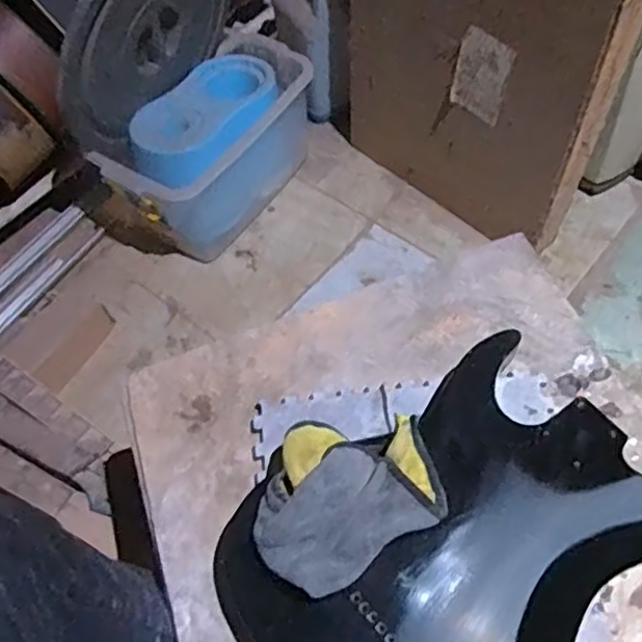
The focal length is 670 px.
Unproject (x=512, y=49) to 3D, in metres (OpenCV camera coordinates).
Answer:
(0.287, -0.407, 1.007)

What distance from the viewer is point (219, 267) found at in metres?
1.33

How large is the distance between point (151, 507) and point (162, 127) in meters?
0.80

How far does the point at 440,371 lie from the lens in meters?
0.73

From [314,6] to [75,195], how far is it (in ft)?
2.00

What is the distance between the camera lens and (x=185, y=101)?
126.9 cm

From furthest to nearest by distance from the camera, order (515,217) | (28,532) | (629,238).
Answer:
(629,238)
(515,217)
(28,532)

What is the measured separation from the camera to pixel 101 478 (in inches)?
40.79

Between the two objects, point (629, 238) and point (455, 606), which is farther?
point (629, 238)

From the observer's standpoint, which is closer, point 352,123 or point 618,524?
point 618,524

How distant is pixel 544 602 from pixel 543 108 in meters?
0.73

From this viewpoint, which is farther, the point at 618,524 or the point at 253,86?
the point at 253,86

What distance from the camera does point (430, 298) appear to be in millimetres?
780

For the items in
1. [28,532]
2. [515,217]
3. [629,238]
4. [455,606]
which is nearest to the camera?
[28,532]

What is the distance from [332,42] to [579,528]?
1.08 metres

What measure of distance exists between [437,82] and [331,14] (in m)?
0.29

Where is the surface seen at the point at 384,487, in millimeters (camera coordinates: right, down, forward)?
(54, 142, 570)

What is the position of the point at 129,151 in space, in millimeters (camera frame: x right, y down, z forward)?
(-364, -322, 1276)

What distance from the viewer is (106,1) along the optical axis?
1.01 meters

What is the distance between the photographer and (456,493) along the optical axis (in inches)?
23.78

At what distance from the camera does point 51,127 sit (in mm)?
1277

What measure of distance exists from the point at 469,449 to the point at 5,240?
3.541ft

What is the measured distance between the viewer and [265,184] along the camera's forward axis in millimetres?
1371
